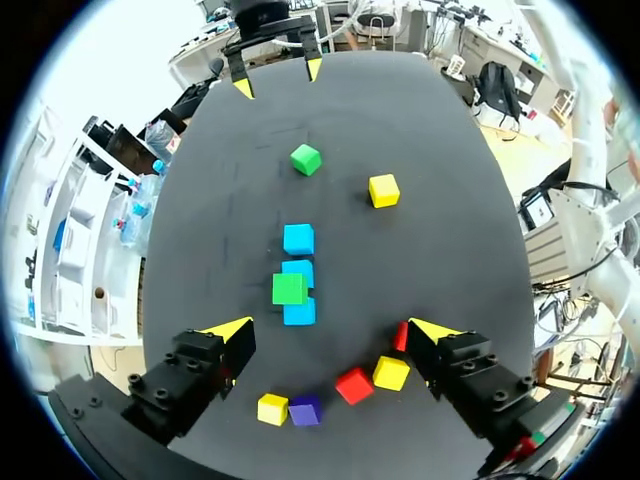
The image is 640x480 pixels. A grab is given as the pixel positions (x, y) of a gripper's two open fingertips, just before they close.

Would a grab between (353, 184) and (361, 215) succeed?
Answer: No

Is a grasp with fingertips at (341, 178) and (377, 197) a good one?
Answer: No

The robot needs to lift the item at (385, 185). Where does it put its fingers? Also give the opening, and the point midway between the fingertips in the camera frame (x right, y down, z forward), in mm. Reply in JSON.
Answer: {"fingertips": [[363, 198], [400, 191]], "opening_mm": 53, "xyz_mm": [70, -66, 268]}

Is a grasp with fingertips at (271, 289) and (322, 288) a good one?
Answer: Yes

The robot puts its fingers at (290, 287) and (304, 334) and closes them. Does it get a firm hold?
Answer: No

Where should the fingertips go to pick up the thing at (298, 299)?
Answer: [[272, 293], [321, 286]]

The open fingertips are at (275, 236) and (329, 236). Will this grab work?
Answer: Yes

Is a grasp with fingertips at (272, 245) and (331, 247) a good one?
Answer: Yes

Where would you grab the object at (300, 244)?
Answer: [[281, 243], [322, 241]]

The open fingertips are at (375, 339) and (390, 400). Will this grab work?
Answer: Yes

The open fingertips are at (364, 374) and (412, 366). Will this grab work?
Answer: No

